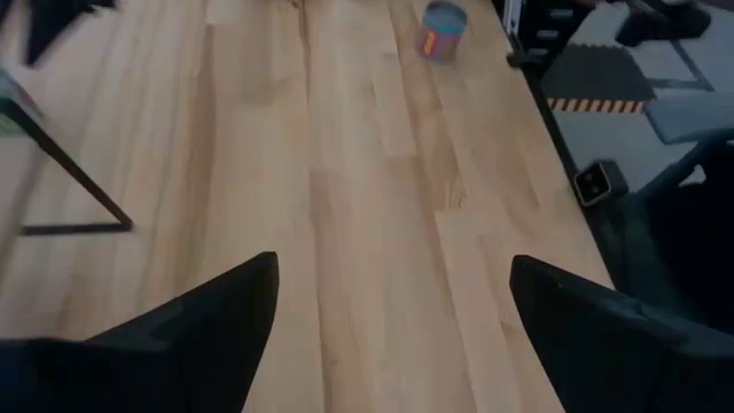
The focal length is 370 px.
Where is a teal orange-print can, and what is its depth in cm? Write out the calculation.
Location: (442, 51)
Edges: (422, 25), (460, 38)
Apparent size = sqrt((460 - 422)**2 + (38 - 25)**2) = 40 px
Real size ~ 5.8 cm
Depth = focal length * real size / apparent size = 370 * 5.8 / 40 = 53.6 cm
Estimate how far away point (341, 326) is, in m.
0.360
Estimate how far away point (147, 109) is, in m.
0.446
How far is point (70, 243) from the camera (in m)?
0.358
